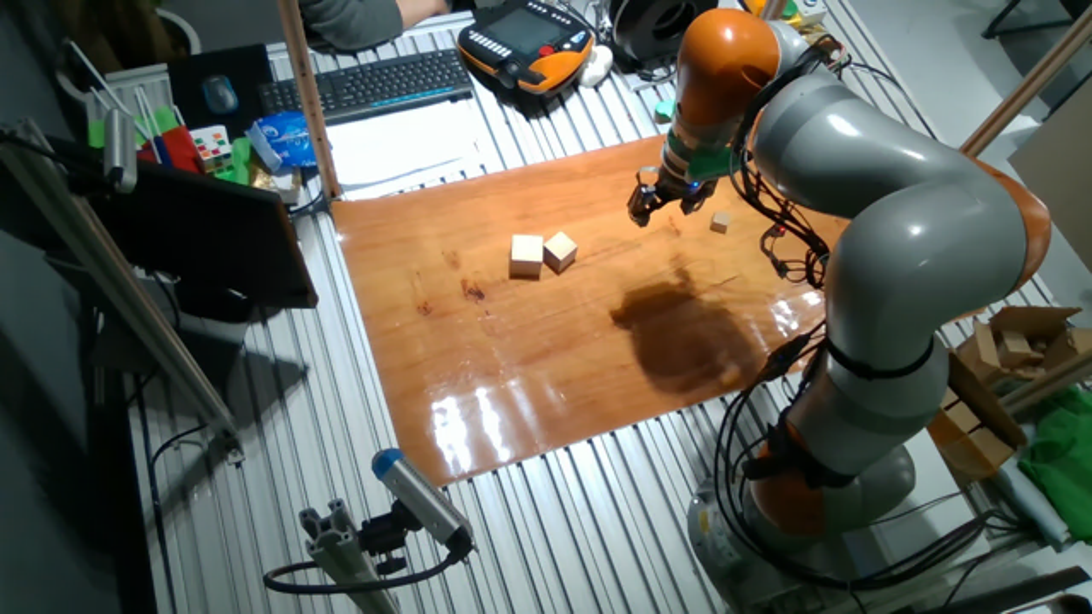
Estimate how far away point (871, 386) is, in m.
0.819
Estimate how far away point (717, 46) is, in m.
0.947
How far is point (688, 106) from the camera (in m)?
1.043
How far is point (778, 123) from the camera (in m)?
0.865
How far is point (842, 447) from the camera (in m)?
0.888
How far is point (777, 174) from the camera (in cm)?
87.4
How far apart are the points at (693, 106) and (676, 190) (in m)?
0.201
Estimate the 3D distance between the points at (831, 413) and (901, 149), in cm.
30.0
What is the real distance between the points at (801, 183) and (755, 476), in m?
0.377
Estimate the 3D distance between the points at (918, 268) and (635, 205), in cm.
62.6
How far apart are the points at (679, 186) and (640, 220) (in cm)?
12.4
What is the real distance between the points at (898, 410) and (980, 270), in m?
0.194
